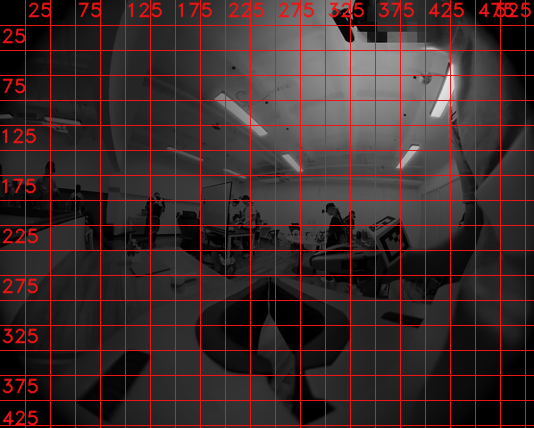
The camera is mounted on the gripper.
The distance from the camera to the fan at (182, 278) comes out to 53 centimetres.
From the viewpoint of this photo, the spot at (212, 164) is 511 centimetres away.
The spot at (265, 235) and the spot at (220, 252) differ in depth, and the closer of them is the spot at (220, 252).
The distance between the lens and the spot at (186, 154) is 331 centimetres.
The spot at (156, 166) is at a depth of 354 centimetres.
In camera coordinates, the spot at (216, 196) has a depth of 245 centimetres.
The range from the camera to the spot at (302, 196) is 506 centimetres.
